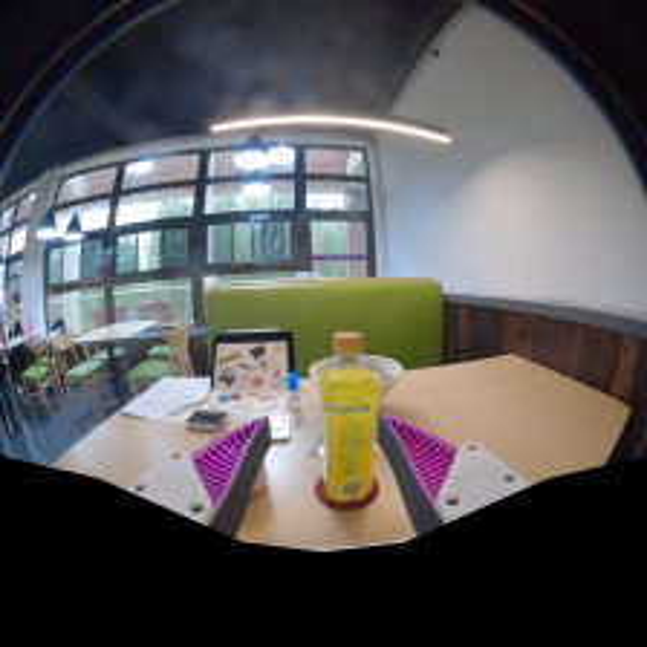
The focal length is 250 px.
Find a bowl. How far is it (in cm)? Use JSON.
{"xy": [388, 365], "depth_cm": 58.1}
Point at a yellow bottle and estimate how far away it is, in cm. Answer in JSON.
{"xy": [350, 400], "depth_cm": 21.4}
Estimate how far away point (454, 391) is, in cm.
58.3
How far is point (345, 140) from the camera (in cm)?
260.0
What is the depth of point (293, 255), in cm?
298.7
